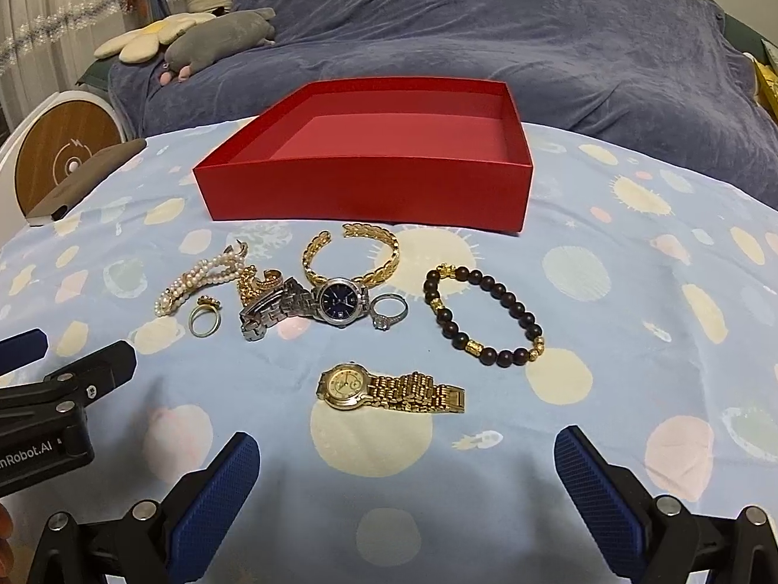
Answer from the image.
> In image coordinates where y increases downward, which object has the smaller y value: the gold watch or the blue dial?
the blue dial
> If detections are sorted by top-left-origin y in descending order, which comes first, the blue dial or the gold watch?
the gold watch
